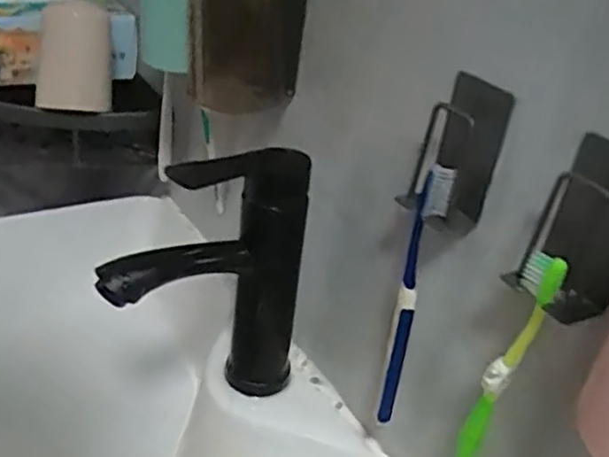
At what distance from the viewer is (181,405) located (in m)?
0.65

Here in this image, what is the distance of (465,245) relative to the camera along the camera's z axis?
15.94 inches

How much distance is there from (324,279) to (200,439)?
0.516 ft

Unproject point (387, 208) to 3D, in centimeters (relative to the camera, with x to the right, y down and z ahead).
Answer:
(5.3, -1.3, 44.2)

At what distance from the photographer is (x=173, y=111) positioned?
25.69 inches

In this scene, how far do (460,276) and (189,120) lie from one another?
33.2cm

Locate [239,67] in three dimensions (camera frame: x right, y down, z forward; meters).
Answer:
(-0.048, -0.119, 0.511)

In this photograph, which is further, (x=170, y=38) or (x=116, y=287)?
(x=170, y=38)

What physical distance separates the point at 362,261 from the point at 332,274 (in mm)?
39

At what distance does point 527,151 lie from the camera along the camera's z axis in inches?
13.46

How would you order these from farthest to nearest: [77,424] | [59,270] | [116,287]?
[59,270] → [77,424] → [116,287]

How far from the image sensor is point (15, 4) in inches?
26.41

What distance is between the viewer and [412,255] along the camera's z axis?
0.39m

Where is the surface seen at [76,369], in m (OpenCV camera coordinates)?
(-0.216, 0.134, 0.648)

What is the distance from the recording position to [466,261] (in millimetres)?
407

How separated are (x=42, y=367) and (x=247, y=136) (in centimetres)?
29.6

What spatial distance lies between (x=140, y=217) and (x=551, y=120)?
19.58 inches

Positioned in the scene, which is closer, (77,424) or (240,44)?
(240,44)

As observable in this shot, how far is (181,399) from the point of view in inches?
25.83

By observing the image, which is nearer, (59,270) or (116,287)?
(116,287)

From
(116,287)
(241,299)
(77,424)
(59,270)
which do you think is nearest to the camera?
(116,287)

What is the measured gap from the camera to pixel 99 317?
2.241 ft

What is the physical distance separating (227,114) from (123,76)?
0.26 m
